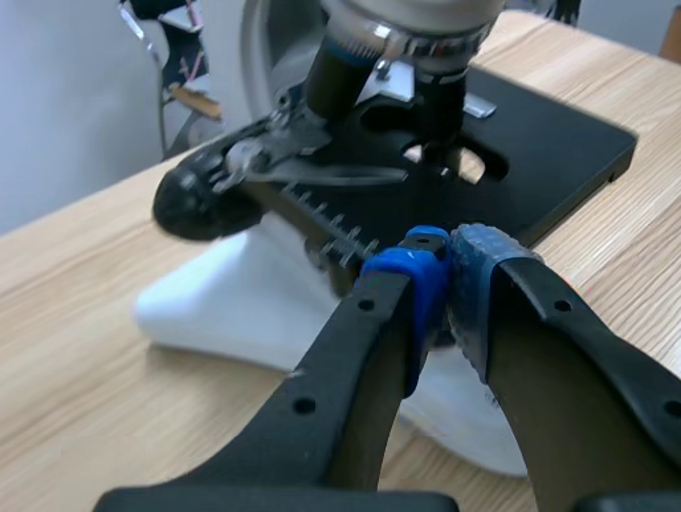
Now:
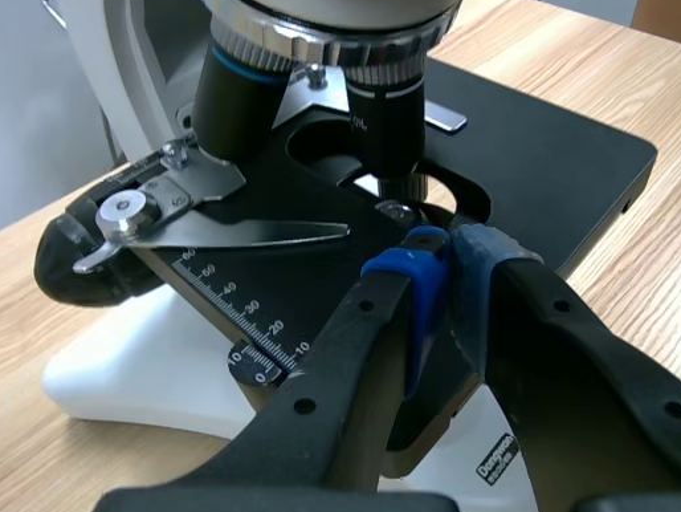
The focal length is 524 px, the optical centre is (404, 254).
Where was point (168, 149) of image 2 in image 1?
[275, 114]
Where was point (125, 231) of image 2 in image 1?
[247, 167]
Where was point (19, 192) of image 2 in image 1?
[77, 178]
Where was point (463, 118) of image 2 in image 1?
[493, 106]
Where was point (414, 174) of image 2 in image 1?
[453, 144]
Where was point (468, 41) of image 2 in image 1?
[503, 60]
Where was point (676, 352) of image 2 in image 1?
[667, 330]
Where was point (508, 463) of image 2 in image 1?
hidden
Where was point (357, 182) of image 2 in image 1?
[410, 149]
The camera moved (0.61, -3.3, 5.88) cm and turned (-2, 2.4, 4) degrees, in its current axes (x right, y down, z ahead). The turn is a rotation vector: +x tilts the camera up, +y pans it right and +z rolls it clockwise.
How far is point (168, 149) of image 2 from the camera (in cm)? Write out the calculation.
In image 1: (275, 114)
Lens distortion: small
Without the rotation = (275, 114) rotated by (2, -2.4, -4) degrees = (240, 103)
Disparity in x = 240 − 168 = 72 px
Pixels from centre = 240 − 404 = -164 px
Depth = (focal length × move right − pixels from centre × move ahead) / disparity = (524 × 0.61 − (-164) × 5.88) / 72 = (319.64 − (-964.32)) / 72 = 1283.96 / 72 = 17.8 cm
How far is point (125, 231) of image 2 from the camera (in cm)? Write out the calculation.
In image 1: (247, 167)
Lens distortion: small
Without the rotation = (247, 167) rotated by (2, -2.4, -4) degrees = (215, 159)
Disparity in x = 215 − 125 = 90 px
Pixels from centre = 215 − 404 = -189 px
Depth = (focal length × move right − pixels from centre × move ahead) / disparity = (524 × 0.61 − (-189) × 5.88) / 90 = (319.64 − (-1111.32)) / 90 = 1430.96 / 90 = 15.9 cm
